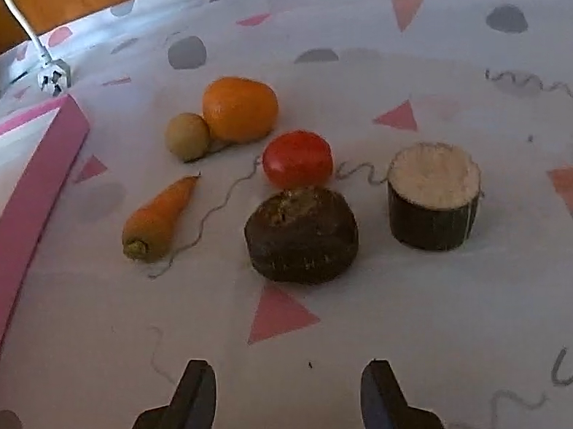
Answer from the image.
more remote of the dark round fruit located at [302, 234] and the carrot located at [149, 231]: the carrot
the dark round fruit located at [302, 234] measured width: 3.9 centimetres
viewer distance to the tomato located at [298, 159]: 18.6 centimetres
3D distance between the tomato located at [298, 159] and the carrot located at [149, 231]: 7.0 centimetres
